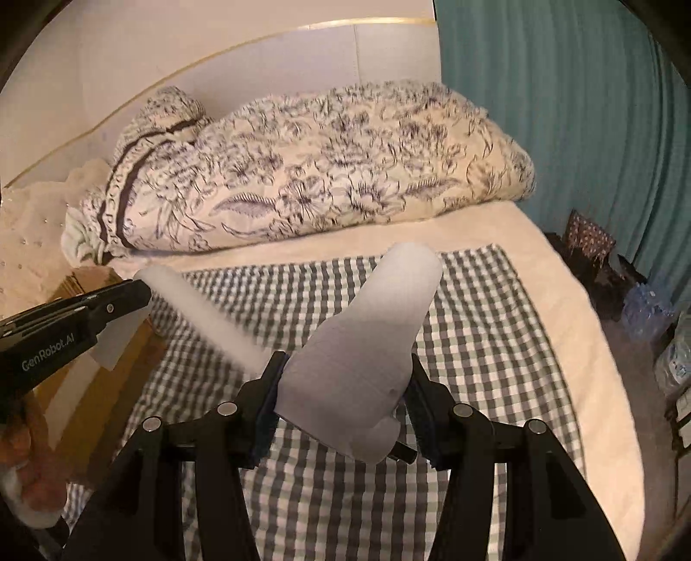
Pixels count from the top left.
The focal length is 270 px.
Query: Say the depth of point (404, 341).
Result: 10.2 cm
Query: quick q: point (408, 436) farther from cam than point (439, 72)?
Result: no
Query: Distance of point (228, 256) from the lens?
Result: 49.6 cm
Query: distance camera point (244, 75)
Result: 83.0 cm
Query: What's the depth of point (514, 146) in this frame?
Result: 50.5 cm
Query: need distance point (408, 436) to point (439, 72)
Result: 121.2 cm
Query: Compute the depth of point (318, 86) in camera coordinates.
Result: 87.4 cm
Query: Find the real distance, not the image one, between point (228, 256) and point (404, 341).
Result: 47.8 cm
